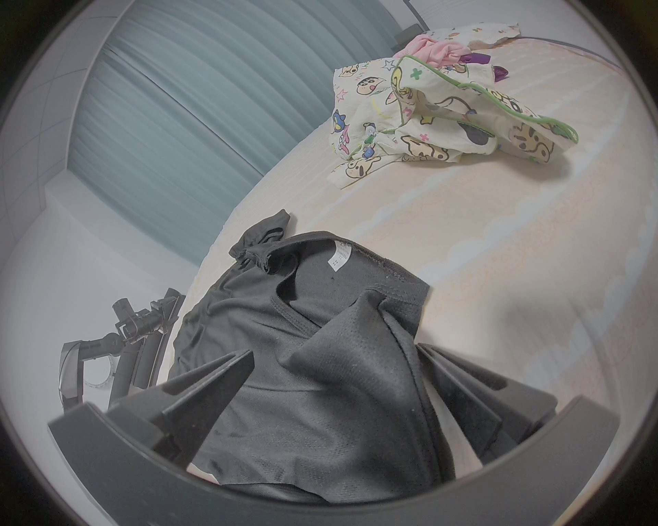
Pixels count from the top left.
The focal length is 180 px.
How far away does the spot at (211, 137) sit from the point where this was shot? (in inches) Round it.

about 44 in

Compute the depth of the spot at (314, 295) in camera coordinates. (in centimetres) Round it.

about 15 cm

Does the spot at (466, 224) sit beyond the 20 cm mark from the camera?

nope

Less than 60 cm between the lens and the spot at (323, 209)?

yep

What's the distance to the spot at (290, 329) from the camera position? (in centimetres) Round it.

about 14 cm

